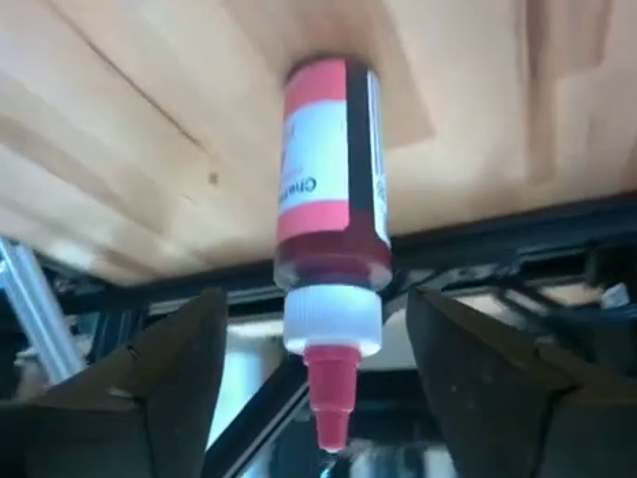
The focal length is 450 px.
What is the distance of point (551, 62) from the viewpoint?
151mm

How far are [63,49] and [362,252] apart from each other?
0.123 m

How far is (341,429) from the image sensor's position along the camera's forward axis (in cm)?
11.2

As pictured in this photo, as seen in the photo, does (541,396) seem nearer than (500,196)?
Yes

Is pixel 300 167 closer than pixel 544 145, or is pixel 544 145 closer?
pixel 300 167

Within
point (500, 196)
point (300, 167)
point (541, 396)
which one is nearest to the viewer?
point (541, 396)

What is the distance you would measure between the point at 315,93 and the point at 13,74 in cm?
11.4

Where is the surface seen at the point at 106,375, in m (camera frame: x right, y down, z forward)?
(-0.030, 0.020, 0.062)

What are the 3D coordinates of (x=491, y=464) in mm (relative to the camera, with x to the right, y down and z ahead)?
(29, 38, 76)

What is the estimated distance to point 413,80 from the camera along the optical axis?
0.517ft

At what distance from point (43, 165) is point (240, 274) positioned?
0.460 ft

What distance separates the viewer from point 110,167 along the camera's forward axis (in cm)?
20.6

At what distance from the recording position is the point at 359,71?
0.470 feet

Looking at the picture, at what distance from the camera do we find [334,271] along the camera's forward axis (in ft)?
0.385

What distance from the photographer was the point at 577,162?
0.197 metres

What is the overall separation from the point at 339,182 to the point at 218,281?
0.207 meters

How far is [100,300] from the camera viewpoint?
343 millimetres

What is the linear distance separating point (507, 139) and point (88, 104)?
0.550ft

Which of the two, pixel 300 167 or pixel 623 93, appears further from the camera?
pixel 623 93

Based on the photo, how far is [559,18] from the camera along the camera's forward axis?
0.447 feet

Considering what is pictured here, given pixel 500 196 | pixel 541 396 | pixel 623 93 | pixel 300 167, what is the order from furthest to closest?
1. pixel 500 196
2. pixel 623 93
3. pixel 300 167
4. pixel 541 396

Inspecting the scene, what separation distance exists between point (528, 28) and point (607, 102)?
0.050m

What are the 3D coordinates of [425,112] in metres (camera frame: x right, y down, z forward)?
(0.040, -0.048, 0.172)
